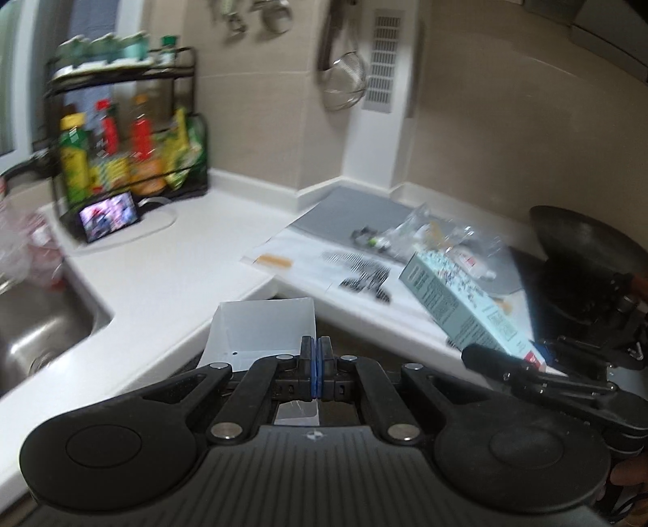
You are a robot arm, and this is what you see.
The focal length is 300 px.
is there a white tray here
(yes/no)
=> yes
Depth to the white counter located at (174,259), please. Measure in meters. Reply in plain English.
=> Along the camera's viewing axis, the white counter located at (174,259) is 0.498 m out.
